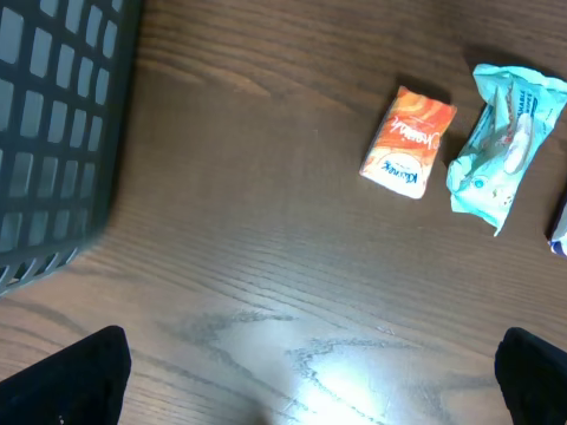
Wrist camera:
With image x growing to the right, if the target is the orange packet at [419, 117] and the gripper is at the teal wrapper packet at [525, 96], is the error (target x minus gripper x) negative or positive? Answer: negative
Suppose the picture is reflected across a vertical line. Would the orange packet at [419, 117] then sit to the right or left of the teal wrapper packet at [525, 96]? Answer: right
